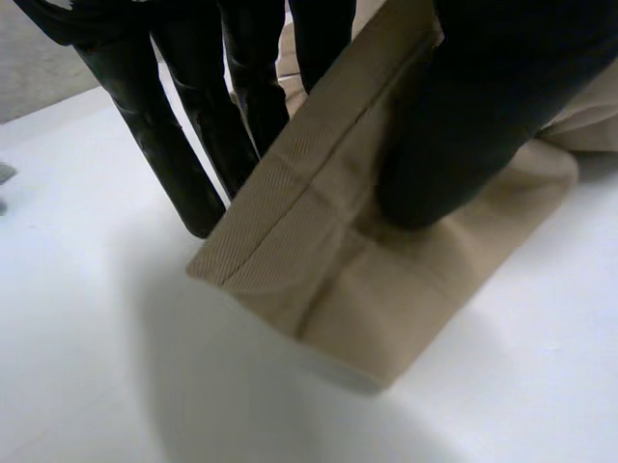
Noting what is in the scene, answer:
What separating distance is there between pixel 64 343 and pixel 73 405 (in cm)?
3.3

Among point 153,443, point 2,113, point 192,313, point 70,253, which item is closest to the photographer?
point 153,443

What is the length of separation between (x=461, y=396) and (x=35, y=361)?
0.498 ft

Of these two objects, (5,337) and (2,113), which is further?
(2,113)

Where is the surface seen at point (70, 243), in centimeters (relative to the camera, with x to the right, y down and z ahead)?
(-13.0, 0.5, 20.4)

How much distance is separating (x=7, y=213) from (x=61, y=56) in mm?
353

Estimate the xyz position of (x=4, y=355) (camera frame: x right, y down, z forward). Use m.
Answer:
(-0.121, 0.048, 0.149)

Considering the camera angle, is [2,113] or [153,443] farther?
[2,113]

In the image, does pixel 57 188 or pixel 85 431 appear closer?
pixel 85 431

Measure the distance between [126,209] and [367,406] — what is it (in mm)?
178

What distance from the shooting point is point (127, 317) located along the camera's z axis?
15.0cm

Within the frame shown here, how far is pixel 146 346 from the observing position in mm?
137

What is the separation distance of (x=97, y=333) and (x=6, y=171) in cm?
25.5

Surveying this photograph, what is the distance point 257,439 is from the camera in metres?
0.11

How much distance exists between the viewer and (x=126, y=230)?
0.664 feet

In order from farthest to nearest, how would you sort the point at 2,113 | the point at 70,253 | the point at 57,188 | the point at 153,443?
the point at 2,113 → the point at 57,188 → the point at 70,253 → the point at 153,443

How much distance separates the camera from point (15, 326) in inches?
6.35

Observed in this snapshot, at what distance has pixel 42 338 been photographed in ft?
0.50

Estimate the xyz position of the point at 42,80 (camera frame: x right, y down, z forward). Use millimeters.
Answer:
(-354, -205, 498)

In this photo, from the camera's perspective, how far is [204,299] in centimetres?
14.9

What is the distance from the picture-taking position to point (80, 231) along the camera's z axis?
213 mm

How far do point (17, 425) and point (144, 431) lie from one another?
0.151 feet

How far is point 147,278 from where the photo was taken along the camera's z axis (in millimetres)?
167
